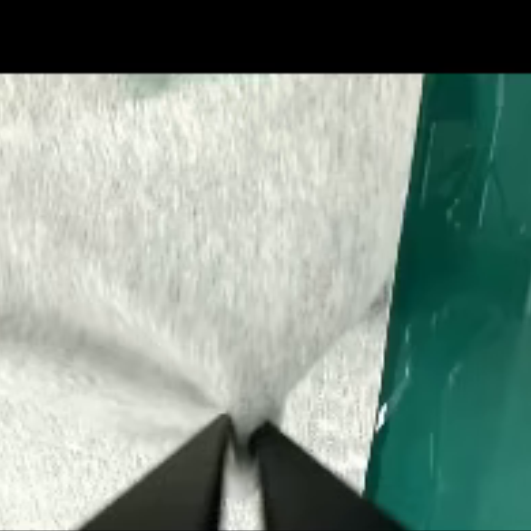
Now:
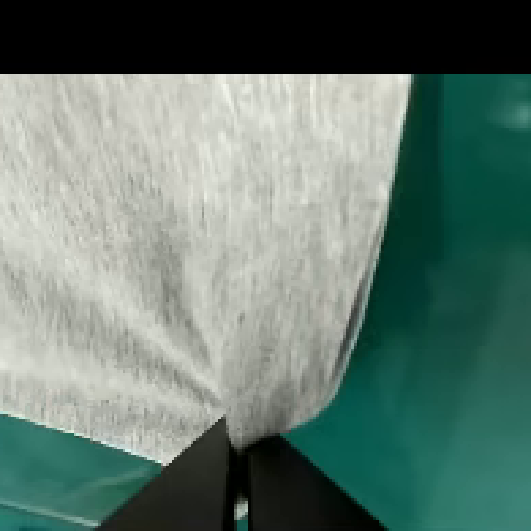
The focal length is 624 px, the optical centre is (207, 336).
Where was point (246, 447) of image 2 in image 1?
on the gripper
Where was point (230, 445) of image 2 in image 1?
on the gripper
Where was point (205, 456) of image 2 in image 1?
on the gripper
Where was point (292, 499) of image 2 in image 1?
on the gripper
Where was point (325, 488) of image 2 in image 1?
on the gripper
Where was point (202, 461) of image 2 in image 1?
on the gripper
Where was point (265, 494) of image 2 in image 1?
on the gripper
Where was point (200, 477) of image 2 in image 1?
on the gripper
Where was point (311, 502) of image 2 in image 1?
on the gripper
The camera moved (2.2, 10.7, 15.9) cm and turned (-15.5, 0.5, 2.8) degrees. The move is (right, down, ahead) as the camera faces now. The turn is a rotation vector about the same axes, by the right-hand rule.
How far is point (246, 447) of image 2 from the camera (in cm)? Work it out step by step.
In image 1: it moves with the camera, so can't triangulate
Estimated depth ~ 14.6 cm
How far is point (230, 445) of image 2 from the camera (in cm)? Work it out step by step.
In image 1: it moves with the camera, so can't triangulate
Estimated depth ~ 14.6 cm
